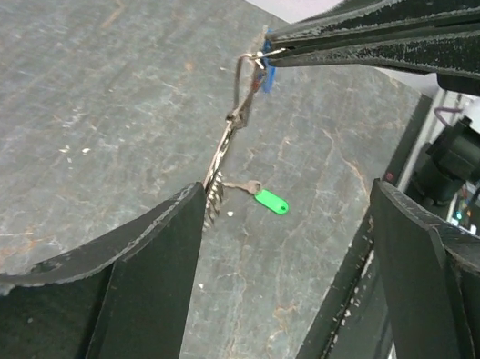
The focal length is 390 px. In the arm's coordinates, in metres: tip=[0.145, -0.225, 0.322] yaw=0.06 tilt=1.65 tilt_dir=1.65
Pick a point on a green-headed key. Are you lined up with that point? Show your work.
Green-headed key: pixel (266, 202)
Going straight down, the gripper lands: below the picture
Offset right in the picture ≈ 0.041 m
Offset up in the picture ≈ 0.212 m
Picture right, in the arm's axes = (cos(yaw), sin(yaw)) = (cos(0.06), sin(0.06)) = (0.998, 0.060)
Picture up, in the arm's axes = (-sin(yaw), cos(yaw)) = (-0.060, 0.998)
Move = offset right × picture right + offset up × picture up = 0.041 × (0.998, 0.060) + 0.212 × (-0.060, 0.998) = (0.028, 0.214) m
New position = tip + move = (0.145, -0.225) + (0.028, 0.214) = (0.173, -0.011) m
Length of the move = √(0.028² + 0.214²) = 0.216 m
Lined up (within 0.02 m)? 0.216 ≥ 0.02, so no
